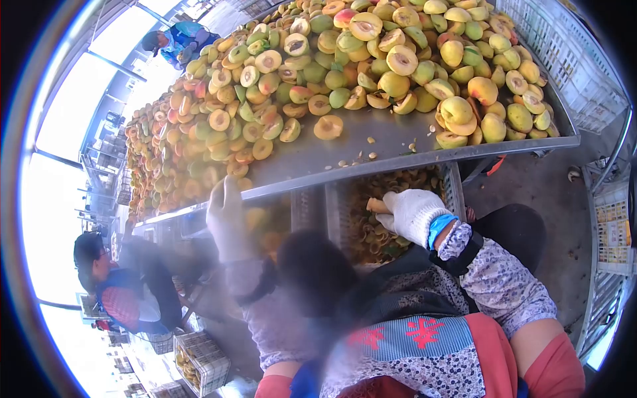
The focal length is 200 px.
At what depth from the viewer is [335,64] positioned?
37.0 cm

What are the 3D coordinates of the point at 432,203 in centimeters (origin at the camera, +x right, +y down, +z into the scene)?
(14.8, 0.1, 28.8)

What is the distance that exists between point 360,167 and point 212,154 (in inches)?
15.37

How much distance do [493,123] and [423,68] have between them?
0.161 meters

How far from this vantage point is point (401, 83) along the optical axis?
12.83 inches

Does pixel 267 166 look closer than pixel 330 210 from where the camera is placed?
Yes

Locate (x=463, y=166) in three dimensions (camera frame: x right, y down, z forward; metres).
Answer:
(0.430, -0.121, 0.579)

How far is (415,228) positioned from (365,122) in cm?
26.7

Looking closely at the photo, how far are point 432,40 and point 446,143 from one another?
10.38 inches

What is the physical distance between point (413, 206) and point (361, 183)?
35.4 centimetres

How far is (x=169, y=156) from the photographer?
527 millimetres

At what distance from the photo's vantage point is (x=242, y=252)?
0.911ft

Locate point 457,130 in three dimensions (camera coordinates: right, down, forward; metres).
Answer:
(0.212, -0.127, 0.294)

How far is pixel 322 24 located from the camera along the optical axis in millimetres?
343

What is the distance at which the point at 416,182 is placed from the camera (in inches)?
23.44

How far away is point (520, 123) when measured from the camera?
0.791 ft

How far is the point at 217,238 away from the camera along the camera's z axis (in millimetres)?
269

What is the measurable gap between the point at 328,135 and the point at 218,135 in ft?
0.954

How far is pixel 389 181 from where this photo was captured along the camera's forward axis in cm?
63.0
